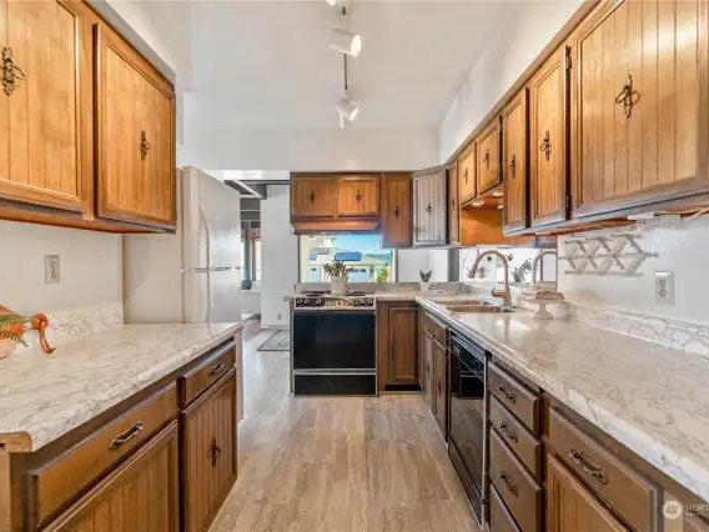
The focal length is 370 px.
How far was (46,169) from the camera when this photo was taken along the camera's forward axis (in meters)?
1.25

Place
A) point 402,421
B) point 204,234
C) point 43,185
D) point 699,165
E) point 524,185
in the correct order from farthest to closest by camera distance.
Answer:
point 402,421 → point 204,234 → point 524,185 → point 43,185 → point 699,165

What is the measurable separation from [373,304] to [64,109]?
109 inches

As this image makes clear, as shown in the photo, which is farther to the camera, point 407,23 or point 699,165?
point 407,23

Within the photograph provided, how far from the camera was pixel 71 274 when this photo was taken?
1.79 meters

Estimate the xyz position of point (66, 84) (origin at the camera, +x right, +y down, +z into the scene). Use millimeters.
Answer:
(-1034, -653, 1338)

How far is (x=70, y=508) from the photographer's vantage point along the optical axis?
89cm

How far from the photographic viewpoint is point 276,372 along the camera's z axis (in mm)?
4390

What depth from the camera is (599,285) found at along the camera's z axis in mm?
1849

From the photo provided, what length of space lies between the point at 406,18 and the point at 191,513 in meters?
2.96

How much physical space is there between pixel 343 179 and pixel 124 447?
3.51 meters

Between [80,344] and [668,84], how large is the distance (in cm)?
237

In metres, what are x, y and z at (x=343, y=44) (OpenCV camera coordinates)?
(-0.07, -1.38, 2.32)

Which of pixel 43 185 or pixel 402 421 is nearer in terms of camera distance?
pixel 43 185

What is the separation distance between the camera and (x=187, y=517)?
1.50 m

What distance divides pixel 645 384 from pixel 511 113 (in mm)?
1680

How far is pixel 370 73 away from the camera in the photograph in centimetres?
311

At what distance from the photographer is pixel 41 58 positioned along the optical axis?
1227 mm

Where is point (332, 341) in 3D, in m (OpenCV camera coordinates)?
(-0.21, 0.74, 3.63)

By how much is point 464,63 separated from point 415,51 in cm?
45

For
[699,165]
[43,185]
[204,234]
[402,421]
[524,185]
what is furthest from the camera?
[402,421]

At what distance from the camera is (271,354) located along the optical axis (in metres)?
5.32
